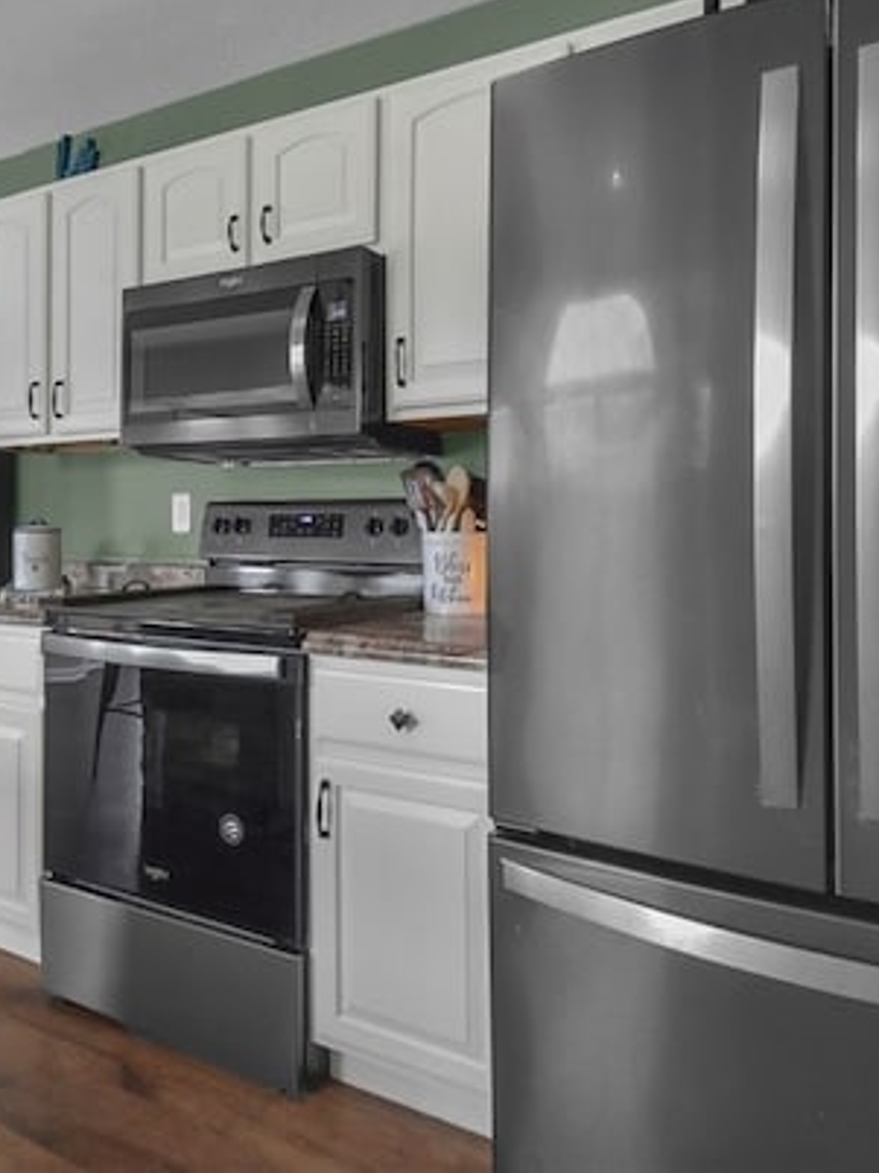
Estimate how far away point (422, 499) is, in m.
2.379
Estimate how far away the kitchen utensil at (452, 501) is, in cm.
232.4
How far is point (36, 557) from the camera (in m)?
3.184
